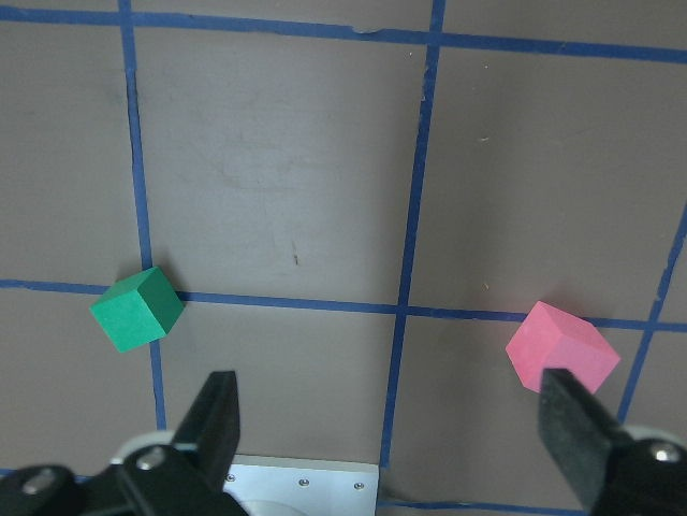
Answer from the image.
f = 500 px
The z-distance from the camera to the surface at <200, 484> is 9 cm.
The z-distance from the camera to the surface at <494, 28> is 38 cm.
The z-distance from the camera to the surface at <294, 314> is 48 cm.
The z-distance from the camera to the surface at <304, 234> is 45 cm.
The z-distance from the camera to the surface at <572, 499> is 57 cm.
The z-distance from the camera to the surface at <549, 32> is 39 cm.
